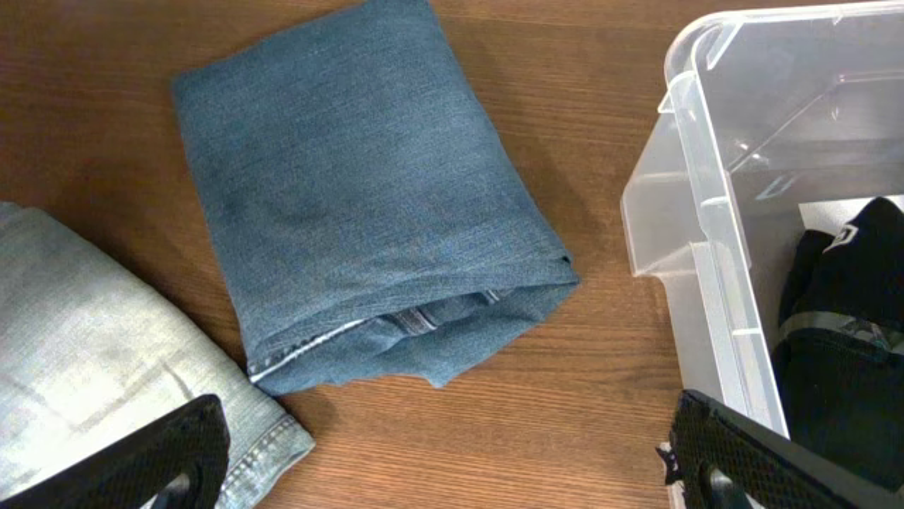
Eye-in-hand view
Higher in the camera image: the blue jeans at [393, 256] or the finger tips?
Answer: The blue jeans at [393, 256].
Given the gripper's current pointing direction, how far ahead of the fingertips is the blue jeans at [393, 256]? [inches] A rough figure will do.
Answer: Around 6 inches.
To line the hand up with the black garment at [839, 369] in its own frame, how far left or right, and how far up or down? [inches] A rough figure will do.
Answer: Right by 9 inches / down by 4 inches.
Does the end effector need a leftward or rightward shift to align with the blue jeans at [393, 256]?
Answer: Left.
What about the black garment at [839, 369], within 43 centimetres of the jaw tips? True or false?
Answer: True.
